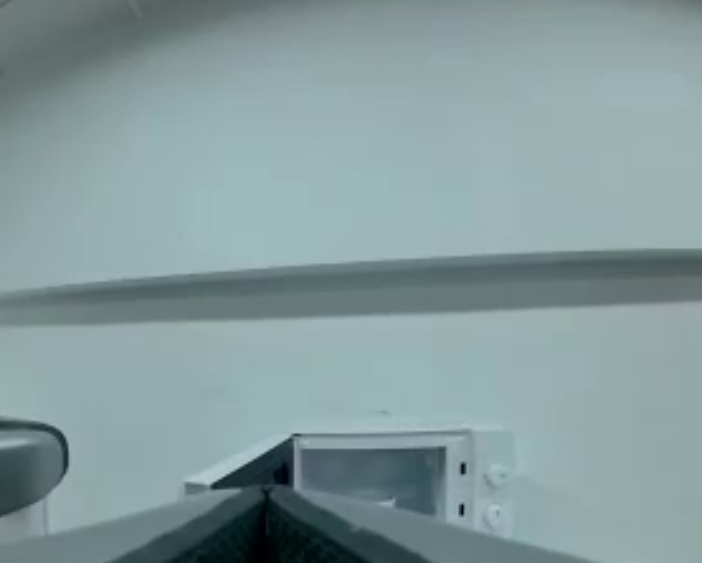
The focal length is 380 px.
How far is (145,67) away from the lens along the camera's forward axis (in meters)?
1.488

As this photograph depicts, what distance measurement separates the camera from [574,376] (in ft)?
3.909

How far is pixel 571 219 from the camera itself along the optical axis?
1176 mm

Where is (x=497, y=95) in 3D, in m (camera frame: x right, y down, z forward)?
(0.535, -0.656, 1.303)

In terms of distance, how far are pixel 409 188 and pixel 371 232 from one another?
7.53 inches

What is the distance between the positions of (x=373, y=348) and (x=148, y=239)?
0.898 meters

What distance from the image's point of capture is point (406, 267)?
1.272m

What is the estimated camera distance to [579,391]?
3.869ft

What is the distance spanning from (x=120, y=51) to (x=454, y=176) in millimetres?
1685

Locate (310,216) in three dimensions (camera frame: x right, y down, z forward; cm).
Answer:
(-12.8, -21.2, 124.2)

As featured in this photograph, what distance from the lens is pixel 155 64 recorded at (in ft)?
4.870

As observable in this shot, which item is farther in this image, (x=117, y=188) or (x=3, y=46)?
(x=3, y=46)

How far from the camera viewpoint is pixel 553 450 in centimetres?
114.1

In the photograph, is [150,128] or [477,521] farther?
[150,128]

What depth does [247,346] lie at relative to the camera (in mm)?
1292

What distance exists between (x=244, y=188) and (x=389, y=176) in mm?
493

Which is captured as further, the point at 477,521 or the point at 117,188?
the point at 117,188
